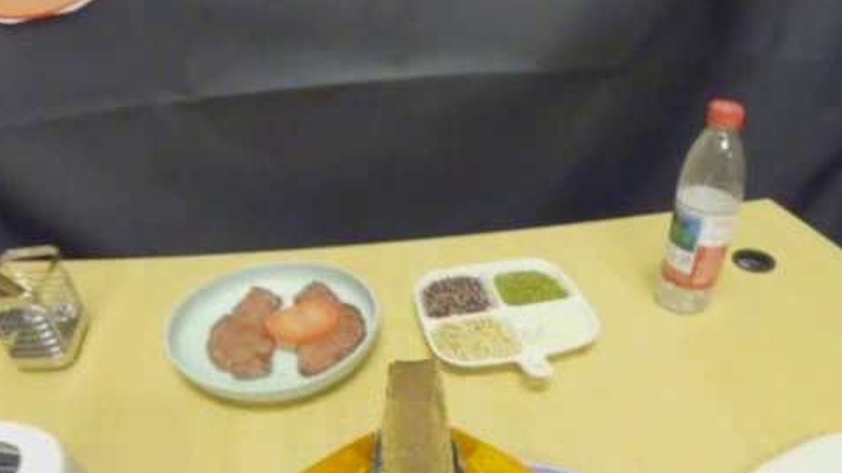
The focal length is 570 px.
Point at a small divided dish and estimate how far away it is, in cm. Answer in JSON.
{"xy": [505, 314], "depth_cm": 51.1}
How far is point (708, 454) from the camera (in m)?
0.338
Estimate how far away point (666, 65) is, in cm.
79.0
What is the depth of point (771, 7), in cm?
76.1
